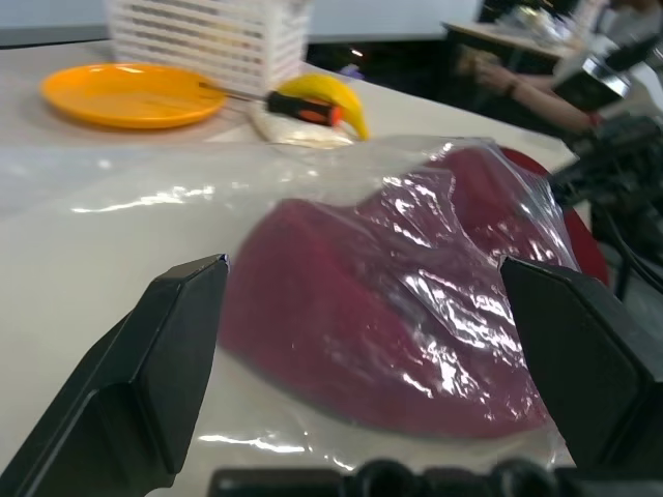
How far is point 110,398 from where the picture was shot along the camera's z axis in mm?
59

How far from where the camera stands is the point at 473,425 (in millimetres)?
162

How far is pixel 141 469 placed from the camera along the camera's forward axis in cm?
6.6

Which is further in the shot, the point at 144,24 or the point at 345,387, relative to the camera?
the point at 144,24

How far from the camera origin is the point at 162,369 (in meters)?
0.066

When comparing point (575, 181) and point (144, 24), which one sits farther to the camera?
point (144, 24)

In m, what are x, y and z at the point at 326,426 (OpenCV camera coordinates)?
(-0.002, 0.076, 0.173)

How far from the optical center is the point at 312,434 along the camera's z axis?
173 millimetres

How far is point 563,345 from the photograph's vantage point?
77 millimetres

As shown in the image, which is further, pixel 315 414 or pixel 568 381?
pixel 315 414

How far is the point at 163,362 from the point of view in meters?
0.066

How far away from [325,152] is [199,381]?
0.359 metres

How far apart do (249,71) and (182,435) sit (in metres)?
0.499

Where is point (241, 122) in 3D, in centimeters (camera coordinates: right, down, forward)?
(-10.1, -14.2, 45.7)

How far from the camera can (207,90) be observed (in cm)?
48.9

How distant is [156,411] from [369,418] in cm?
11.6

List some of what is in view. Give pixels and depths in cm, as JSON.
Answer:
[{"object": "bagged cap", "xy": [363, 312], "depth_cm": 17.6}]
